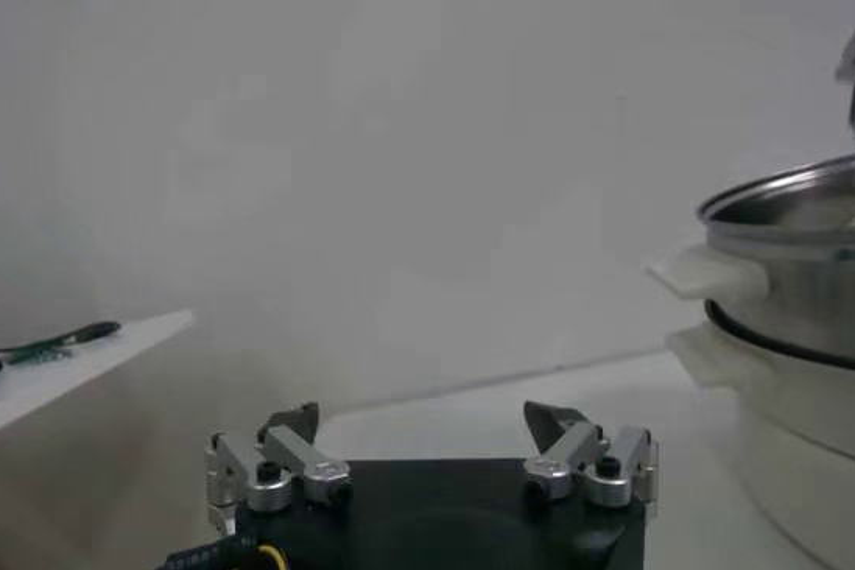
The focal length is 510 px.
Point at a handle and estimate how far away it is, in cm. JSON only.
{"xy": [700, 273], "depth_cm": 31.2}
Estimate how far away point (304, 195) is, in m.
0.69
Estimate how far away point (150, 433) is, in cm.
82.3
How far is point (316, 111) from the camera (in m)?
0.66
